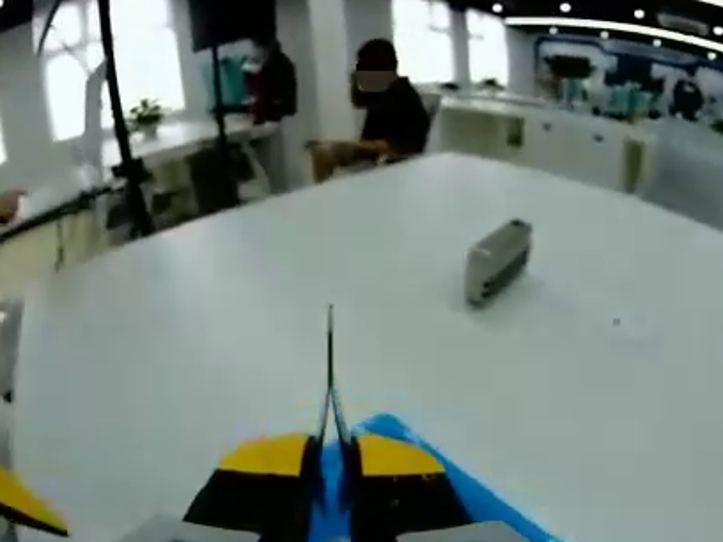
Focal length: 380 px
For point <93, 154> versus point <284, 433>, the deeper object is point <93, 154>.
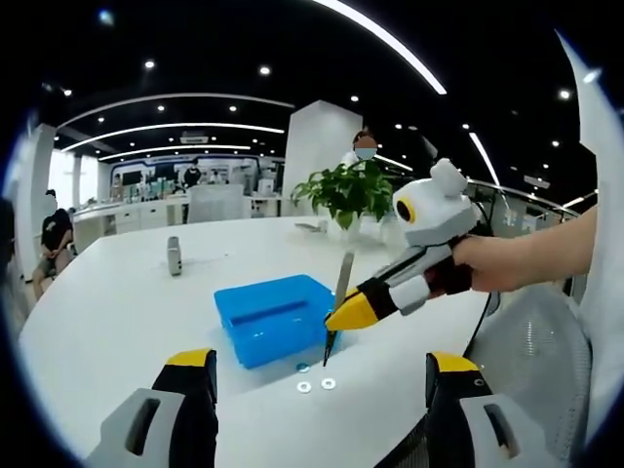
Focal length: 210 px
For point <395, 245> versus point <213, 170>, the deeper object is point <213, 170>.
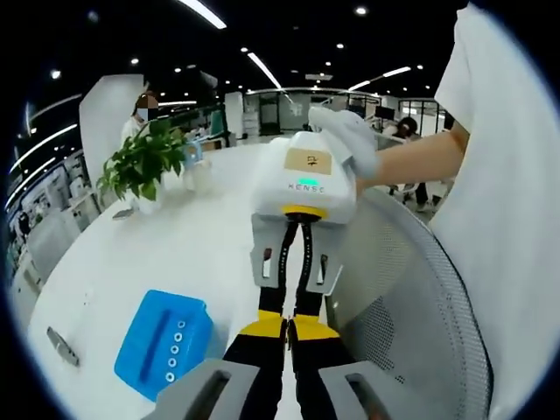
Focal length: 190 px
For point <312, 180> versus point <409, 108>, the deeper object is point <409, 108>.
